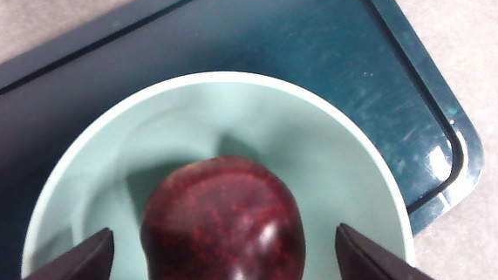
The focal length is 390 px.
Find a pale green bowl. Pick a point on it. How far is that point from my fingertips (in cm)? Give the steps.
Where the fingertips would meet: at (229, 237), depth ≈ 12.3 cm
Pale green bowl: at (351, 160), depth ≈ 15.3 cm
Forward = object depth - fingertip depth = 15.3 - 12.3 = 3.0 cm
Right of the fingertips ≈ 4.7 cm
Down from the fingertips ≈ -2.3 cm
Distance = √(forward² + right² + down²) = √(3.0² + 4.7² + (-2.3)²) = 6.0 cm
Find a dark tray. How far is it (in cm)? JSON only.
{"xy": [289, 37], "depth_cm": 19.9}
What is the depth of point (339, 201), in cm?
16.2
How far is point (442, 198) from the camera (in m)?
0.196
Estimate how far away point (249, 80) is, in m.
0.139
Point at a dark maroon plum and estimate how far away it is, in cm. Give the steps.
Location: (224, 243)
Edge pixels: (147, 261), (302, 230)
Size in pixels = √((302 - 147)² + (261 - 230)²) = 158 px
Actual size ≈ 5.0 cm
Depth = focal length · actual size / size in pixels = 390 · 5.0 / 158 = 12.3 cm
